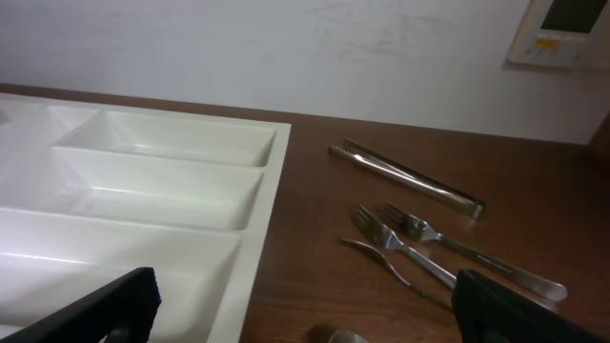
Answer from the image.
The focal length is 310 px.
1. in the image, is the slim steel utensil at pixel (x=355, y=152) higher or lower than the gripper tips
higher
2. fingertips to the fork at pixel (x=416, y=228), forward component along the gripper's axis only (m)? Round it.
0.21
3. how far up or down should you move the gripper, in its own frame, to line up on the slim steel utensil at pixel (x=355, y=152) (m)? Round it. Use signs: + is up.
-0.10
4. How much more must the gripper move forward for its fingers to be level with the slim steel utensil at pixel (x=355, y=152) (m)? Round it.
0.38
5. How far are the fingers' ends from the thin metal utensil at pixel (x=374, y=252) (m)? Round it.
0.24
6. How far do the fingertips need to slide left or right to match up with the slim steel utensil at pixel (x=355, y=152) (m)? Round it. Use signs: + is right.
0.08
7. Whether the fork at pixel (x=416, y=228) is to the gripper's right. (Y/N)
Y
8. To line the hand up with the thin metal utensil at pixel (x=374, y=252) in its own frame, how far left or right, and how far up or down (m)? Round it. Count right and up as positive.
0.07, -0.14
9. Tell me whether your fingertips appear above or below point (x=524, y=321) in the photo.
above
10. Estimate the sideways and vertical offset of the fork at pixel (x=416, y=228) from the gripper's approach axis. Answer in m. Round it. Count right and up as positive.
0.12, -0.13
